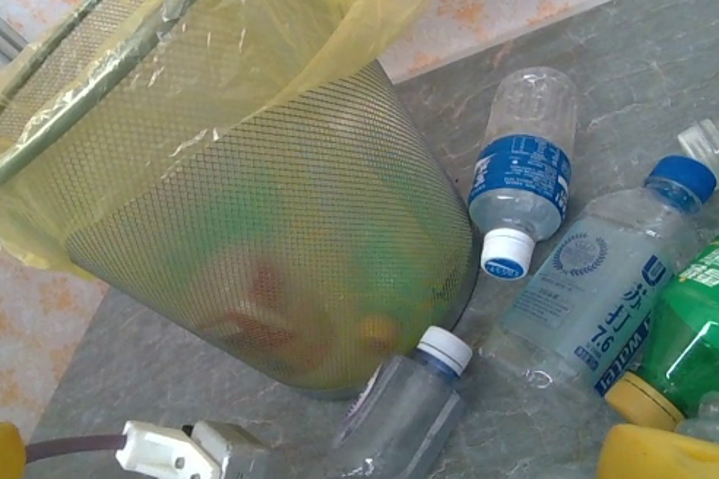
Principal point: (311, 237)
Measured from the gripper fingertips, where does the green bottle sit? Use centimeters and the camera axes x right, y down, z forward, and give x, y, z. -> (17.6, 1.2, 15.8)
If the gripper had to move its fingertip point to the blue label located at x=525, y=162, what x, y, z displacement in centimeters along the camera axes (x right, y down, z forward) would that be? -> (13.9, -8.4, 27.8)
